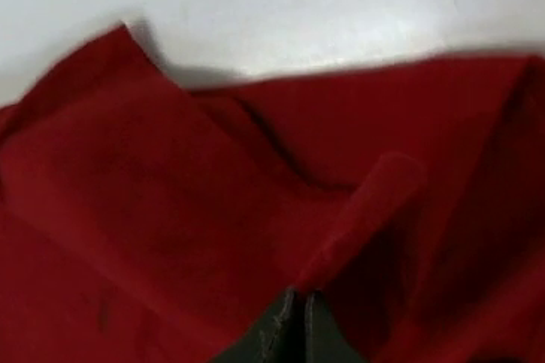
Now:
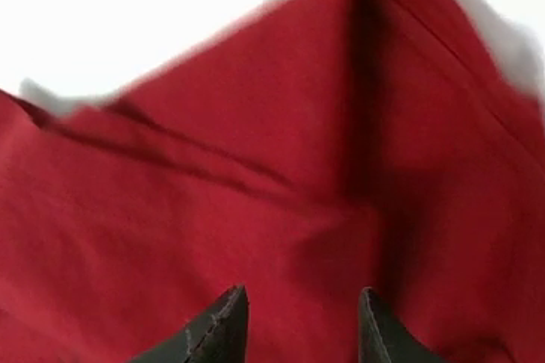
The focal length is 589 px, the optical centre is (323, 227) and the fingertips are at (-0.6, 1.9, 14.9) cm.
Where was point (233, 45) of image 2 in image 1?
[388, 77]
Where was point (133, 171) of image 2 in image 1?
[236, 159]
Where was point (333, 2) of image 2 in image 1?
[496, 79]
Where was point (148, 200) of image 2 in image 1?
[236, 187]
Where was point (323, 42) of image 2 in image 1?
[477, 107]
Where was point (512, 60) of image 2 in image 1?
out of view
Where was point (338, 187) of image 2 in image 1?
[449, 230]
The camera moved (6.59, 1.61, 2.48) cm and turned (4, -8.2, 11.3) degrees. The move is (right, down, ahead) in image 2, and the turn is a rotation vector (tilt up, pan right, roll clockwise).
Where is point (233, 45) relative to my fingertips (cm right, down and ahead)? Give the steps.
Same point in image 1: (388, 77)
Lens distortion: small
Corrected for the turn = (388, 77) rotated by (-4, 8.2, -11.3) degrees = (446, 99)
Parallax in x = 446 − 233 = 213 px
Pixels from centre = 446 − 323 = 123 px
Depth = (focal length × move right − pixels from centre × move ahead) / parallax = (589 × 6.59 − 123 × 2.48) / 213 = (3881.51 − 305.04) / 213 = 3576.47 / 213 = 16.8 cm
Right of the camera = (x − centre x) × depth / focal length = (233 − 323) × 16.8 / 589 = -2.6 cm
Down from the camera = (y − centre y) × depth / focal length = (45 − 227) × 16.8 / 589 = -5.2 cm
Offset = (right, down, depth) − fingertips = (-2.6, -5.2, 16.8) − (-0.6, 1.9, 14.9) = (-2.0, -7.1, 1.9) cm
Between the fingers? no
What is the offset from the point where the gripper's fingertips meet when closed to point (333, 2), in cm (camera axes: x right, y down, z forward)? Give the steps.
Same point in image 1: (496, 79)
Lens distortion: small
Corrected for the turn = (496, 79) rotated by (-4, 8.2, -11.3) degrees = (558, 75)
Parallax in x = 558 − 333 = 225 px
Pixels from centre = 558 − 323 = 235 px
Depth = (focal length × move right − pixels from centre × move ahead) / parallax = (589 × 6.59 − 235 × 2.48) / 225 = (3881.51 − 582.8) / 225 = 3298.71 / 225 = 14.7 cm
Right of the camera = (x − centre x) × depth / focal length = (333 − 323) × 14.7 / 589 = 0.2 cm
Down from the camera = (y − centre y) × depth / focal length = (2 − 227) × 14.7 / 589 = -5.6 cm
Offset = (right, down, depth) − fingertips = (0.2, -5.6, 14.7) − (-0.6, 1.9, 14.9) = (0.8, -7.5, -0.2) cm
Between the fingers? no
